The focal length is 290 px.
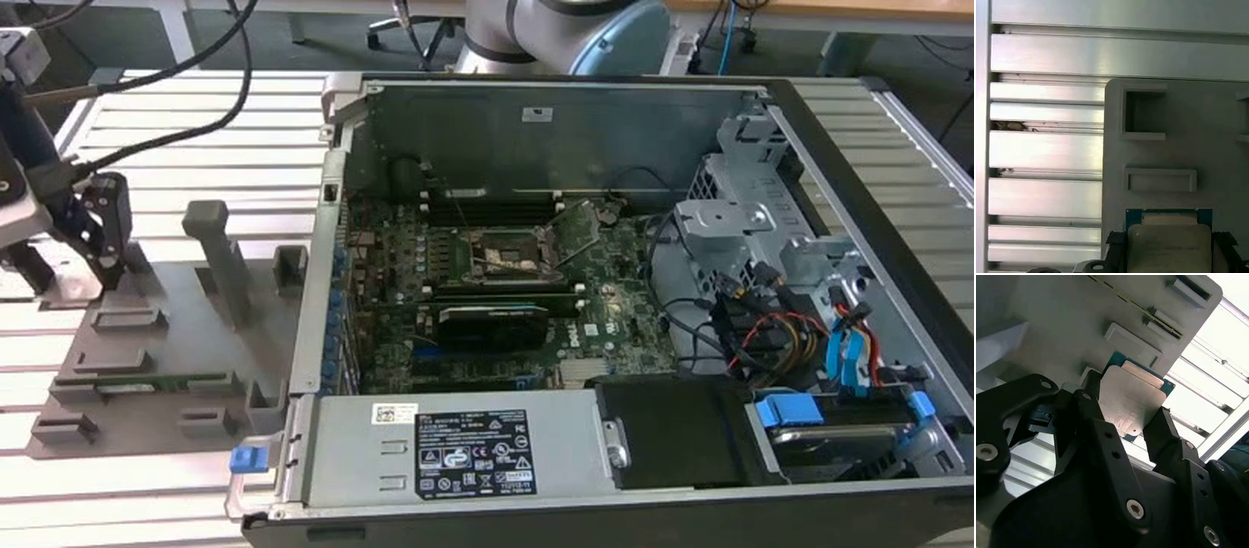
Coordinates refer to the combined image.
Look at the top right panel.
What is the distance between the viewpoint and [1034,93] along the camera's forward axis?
0.253 m

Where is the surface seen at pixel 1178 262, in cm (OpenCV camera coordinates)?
(3.2, 6.2, 14.1)

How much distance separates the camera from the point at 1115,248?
0.135m

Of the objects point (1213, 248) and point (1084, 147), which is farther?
point (1084, 147)

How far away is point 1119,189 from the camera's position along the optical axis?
0.791 ft

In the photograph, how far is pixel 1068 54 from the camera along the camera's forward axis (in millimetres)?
247

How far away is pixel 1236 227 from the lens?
23.3cm

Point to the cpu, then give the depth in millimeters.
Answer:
[1168, 254], 141 millimeters

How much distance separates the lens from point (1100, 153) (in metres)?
0.248

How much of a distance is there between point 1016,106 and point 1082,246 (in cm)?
13.0

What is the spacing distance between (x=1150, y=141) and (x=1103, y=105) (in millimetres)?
50

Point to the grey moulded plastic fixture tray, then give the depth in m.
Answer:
[1241, 186], 0.231 m

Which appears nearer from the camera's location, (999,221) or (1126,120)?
(1126,120)

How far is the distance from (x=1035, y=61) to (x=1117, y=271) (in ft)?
0.624

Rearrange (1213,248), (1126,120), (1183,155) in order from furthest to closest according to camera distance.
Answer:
(1183,155) → (1126,120) → (1213,248)

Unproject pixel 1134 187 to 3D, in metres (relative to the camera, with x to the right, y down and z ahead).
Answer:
(0.018, 0.040, 0.229)

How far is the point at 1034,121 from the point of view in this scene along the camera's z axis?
255mm

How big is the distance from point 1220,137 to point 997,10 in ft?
0.693

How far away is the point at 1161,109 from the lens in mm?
235
